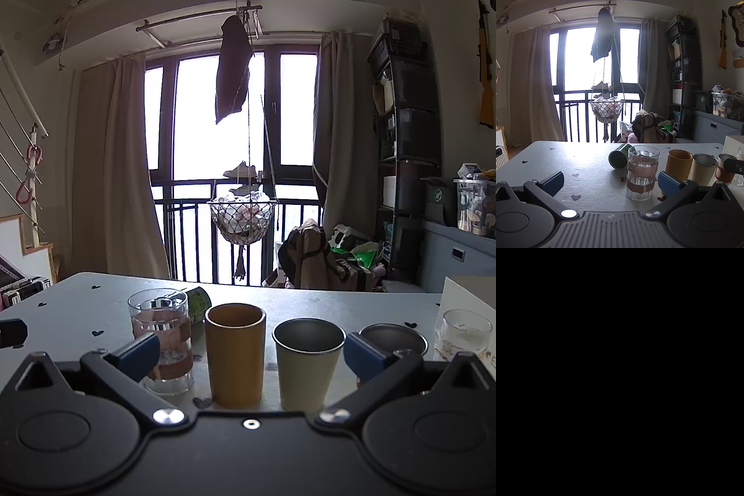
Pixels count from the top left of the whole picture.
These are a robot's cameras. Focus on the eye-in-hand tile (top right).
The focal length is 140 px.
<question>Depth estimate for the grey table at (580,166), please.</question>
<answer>It's roughly 48.7 cm from the lens.</answer>
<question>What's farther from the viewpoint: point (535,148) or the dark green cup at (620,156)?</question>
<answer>Point (535,148) is further away.</answer>
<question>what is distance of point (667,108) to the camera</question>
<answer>That's 196.9 cm.</answer>
